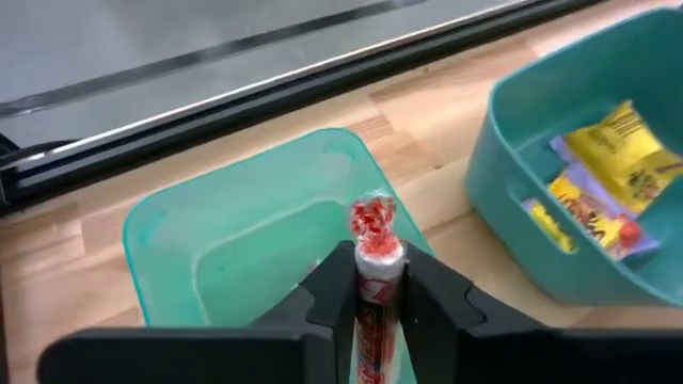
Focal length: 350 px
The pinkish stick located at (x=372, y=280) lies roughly 26 mm from the fingertips.
